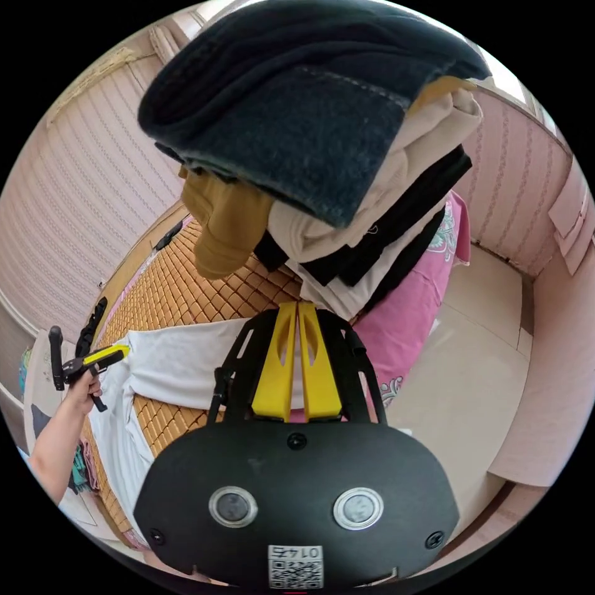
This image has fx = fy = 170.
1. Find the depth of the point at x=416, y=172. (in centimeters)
8 cm.
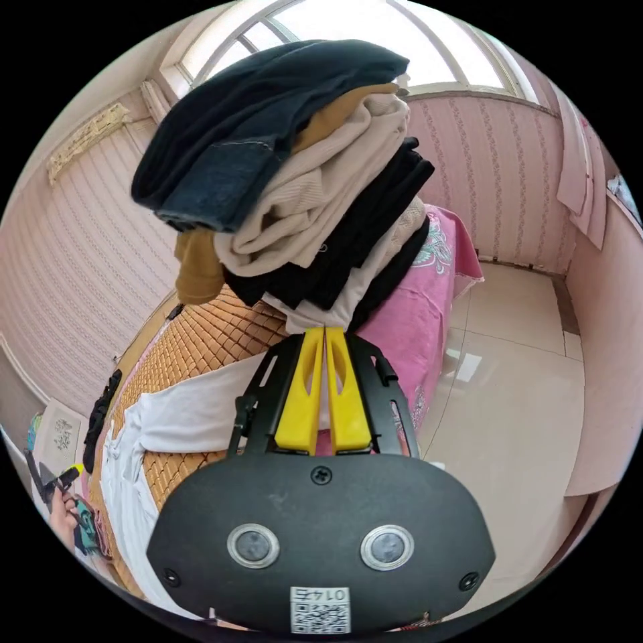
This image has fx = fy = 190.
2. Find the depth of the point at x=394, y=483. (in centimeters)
4 cm.
